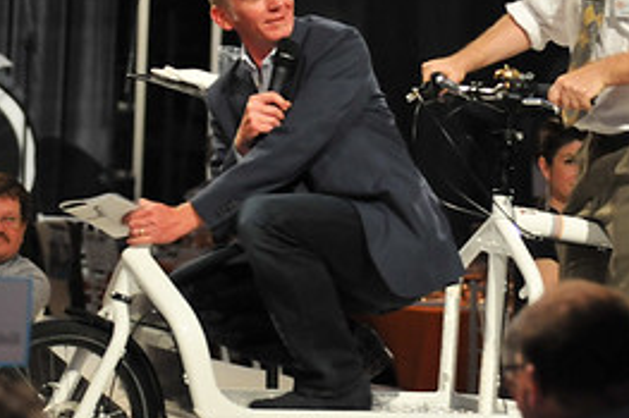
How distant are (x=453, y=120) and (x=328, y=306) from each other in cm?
150

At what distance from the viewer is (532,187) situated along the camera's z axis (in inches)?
649

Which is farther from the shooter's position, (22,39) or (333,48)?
(22,39)

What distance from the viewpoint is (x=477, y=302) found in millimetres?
10119

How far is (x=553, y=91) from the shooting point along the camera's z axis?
7.71 metres

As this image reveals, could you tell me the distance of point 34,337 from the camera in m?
8.11

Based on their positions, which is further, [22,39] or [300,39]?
[22,39]

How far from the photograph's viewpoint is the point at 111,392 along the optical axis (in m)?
8.20

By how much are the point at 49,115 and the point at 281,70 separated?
38.2ft

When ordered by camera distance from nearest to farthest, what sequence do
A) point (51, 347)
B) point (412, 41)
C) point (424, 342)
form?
1. point (51, 347)
2. point (424, 342)
3. point (412, 41)

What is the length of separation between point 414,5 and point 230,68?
8.70 metres

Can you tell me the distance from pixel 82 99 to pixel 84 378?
11.8 m

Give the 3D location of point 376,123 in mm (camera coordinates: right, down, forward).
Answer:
(139, -193, 8402)

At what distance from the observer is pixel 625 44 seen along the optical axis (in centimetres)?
822

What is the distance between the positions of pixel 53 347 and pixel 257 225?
1.80 ft

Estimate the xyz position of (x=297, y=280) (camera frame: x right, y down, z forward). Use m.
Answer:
(-0.04, 0.15, 8.07)

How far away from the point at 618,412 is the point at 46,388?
414cm

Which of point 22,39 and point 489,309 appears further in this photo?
point 22,39

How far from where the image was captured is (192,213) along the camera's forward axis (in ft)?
26.6

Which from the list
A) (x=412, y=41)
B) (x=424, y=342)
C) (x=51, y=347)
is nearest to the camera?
(x=51, y=347)

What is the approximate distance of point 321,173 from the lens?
27.3 ft

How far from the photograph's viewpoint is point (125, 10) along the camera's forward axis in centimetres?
2086

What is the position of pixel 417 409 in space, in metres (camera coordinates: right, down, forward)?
(0.24, 0.46, 8.59)
